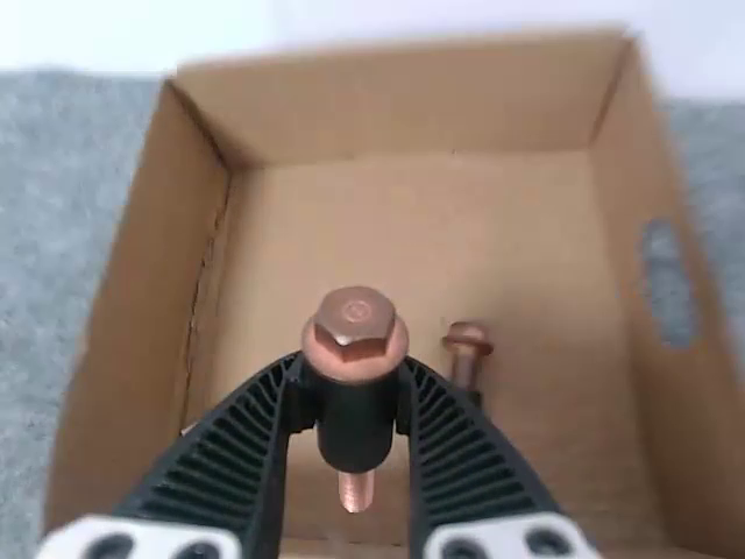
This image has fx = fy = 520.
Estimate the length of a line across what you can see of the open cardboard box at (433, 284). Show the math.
Real size ≈ 20.8 cm
Endpoints: (107, 267), (716, 299)
Size in the image = √((716 − 107)² + (299 − 267)²) = 610 px
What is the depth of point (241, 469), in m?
0.09
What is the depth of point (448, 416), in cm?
10.3
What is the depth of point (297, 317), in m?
0.24
